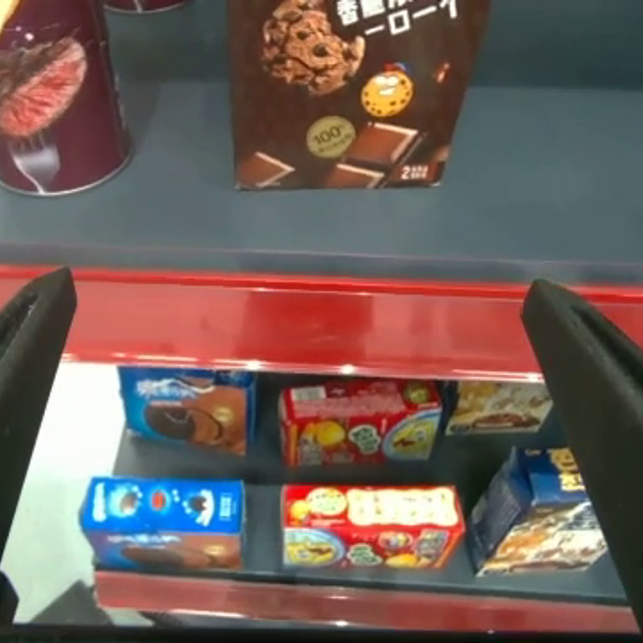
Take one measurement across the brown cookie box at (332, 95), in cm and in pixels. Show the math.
Real span ≈ 8.5 cm
Edge pixels: (231, 95), (463, 95)
Span in the image = 463 − 231 = 232 px
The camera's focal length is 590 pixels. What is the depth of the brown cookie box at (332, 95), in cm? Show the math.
Distance from the camera = focal length × real span / span in the image = 590 × 8.5 / 232 = 21.6 cm
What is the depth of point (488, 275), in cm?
21.3
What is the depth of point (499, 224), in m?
0.22
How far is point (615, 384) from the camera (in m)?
0.10
